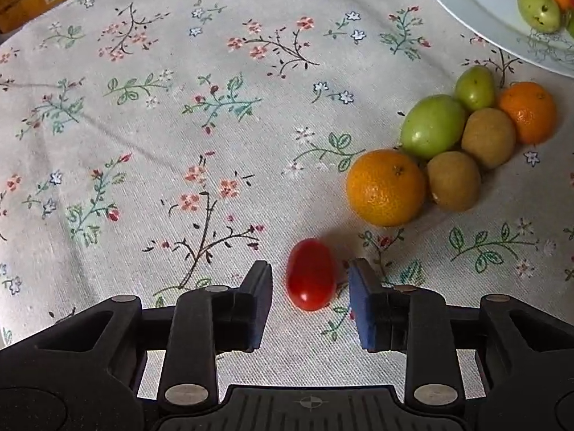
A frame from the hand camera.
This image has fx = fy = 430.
Input: Which direction, left or right in the image, do you nudge the small red tomato seen at (310, 281) to move it farther from the green fruit seen at (431, 125)?
Output: Left.
Input: Using only one horizontal arrow key, which one, left or right, walks a crosshair from the small red tomato seen at (310, 281) onto the green fruit seen at (431, 125)?
Output: Right.
Input: Which is safer from a crop that removes the bottom part of the photo, the small red tomato seen at (310, 281) or the green fruit seen at (431, 125)?
Output: The green fruit.
